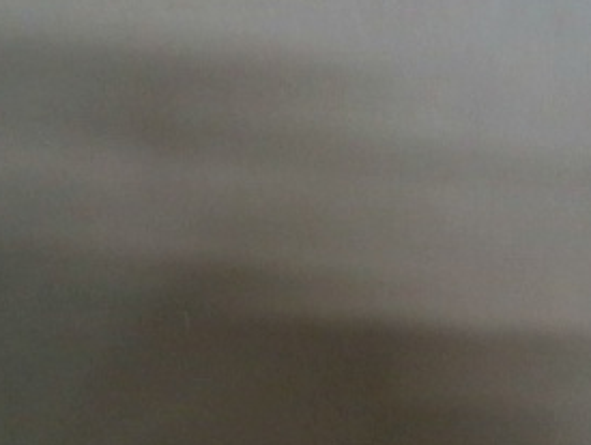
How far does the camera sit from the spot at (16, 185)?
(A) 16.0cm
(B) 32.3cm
B
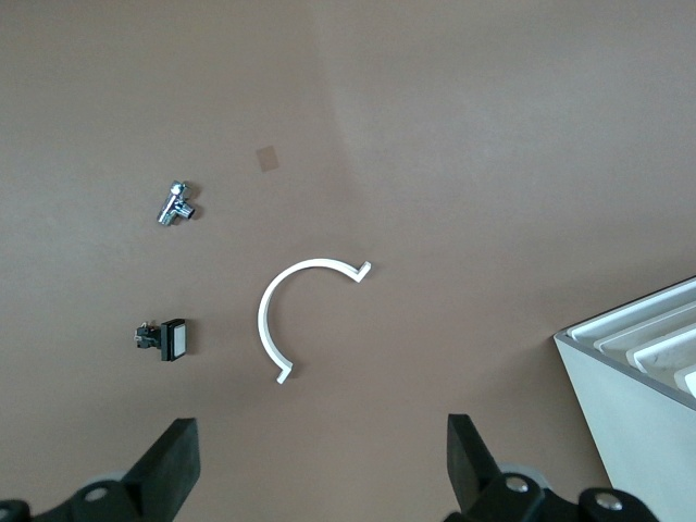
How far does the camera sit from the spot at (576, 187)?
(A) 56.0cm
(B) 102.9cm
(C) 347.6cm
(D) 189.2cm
A
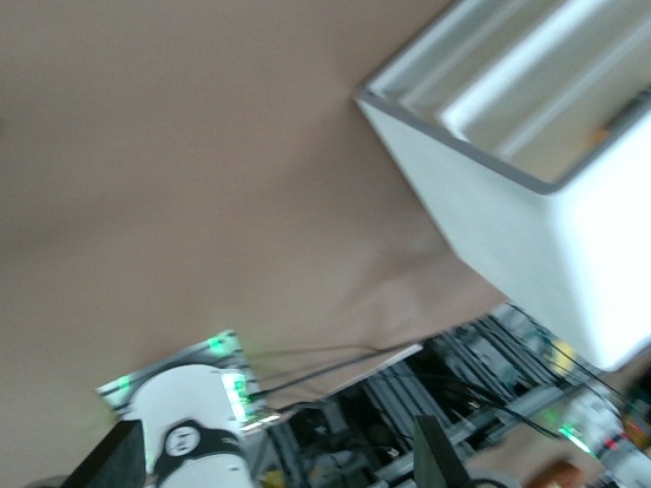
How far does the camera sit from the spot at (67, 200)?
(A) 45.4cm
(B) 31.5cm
A
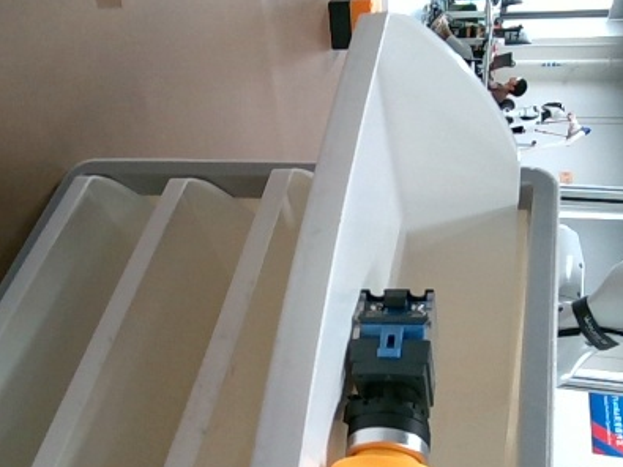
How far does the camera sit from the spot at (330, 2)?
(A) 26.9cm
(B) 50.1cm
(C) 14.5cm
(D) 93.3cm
D
